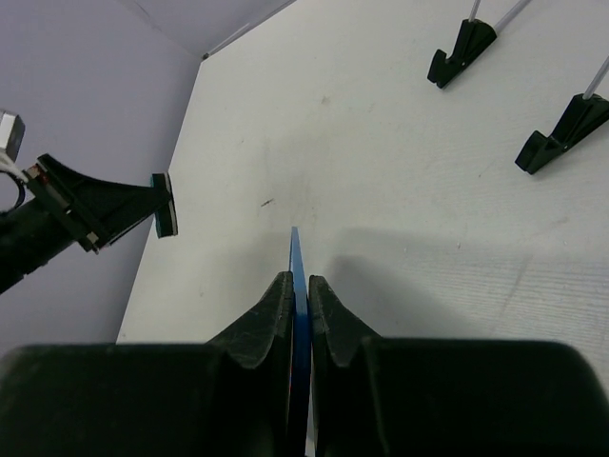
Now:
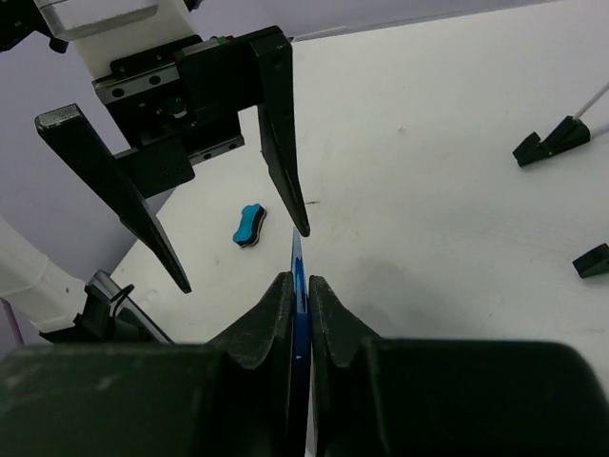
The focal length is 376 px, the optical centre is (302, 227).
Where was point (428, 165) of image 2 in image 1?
[358, 122]
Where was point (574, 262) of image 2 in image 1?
[516, 161]
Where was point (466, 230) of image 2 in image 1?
[411, 171]
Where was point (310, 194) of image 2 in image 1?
[263, 194]
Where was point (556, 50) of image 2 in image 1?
out of view
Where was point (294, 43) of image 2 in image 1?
[208, 58]
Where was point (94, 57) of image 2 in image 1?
moved
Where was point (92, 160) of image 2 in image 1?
moved
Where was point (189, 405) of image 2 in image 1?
on the gripper
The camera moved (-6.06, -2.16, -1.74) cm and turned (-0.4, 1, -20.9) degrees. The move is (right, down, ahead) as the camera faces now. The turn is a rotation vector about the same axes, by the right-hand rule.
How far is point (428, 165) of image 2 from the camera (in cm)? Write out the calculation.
Same point in image 1: (358, 122)
Lens distortion: small
With the camera's turn undone = (358, 122) rotated by (0.4, -1, 20.9) degrees = (386, 145)
Disparity in x = 386 − 428 = -42 px
Pixels from centre = 386 − 302 = 84 px
Depth = (focal length × move right − pixels from centre × move ahead) / disparity = (376 × (-6.06) − 84 × (-1.74)) / (-42) = (-2278.56 − (-146.16)) / (-42) = -2132.4 / (-42) = 50.8 cm
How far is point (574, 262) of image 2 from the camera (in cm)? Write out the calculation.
Same point in image 1: (516, 161)
Lens distortion: small
With the camera's turn undone = (516, 161) rotated by (0.4, -1, 20.9) degrees = (517, 238)
Disparity in x = 517 − 574 = -57 px
Pixels from centre = 517 − 302 = 215 px
Depth = (focal length × move right − pixels from centre × move ahead) / disparity = (376 × (-6.06) − 215 × (-1.74)) / (-57) = (-2278.56 − (-374.1)) / (-57) = -1904.46 / (-57) = 33.4 cm
